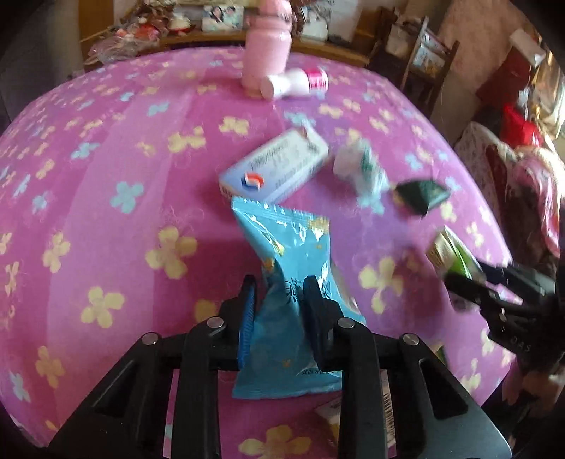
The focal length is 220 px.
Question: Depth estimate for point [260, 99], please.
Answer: Approximately 11.2 inches.

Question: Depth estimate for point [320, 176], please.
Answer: Approximately 8.4 inches.

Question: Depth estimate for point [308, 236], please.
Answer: Approximately 5.6 inches.

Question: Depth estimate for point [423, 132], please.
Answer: Approximately 14.5 inches.

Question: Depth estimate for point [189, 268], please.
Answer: Approximately 5.7 inches.

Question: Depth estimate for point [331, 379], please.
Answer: Approximately 3.6 inches.

